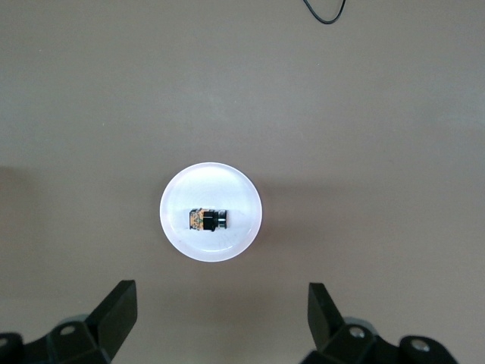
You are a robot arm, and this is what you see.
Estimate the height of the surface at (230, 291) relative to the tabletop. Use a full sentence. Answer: The surface at (230, 291) is 0.000 m above the tabletop.
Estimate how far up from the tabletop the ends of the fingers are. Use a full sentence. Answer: The tool tip's height over the tabletop is 0.378 m.
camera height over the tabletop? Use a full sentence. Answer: The camera is 0.532 m above the tabletop.
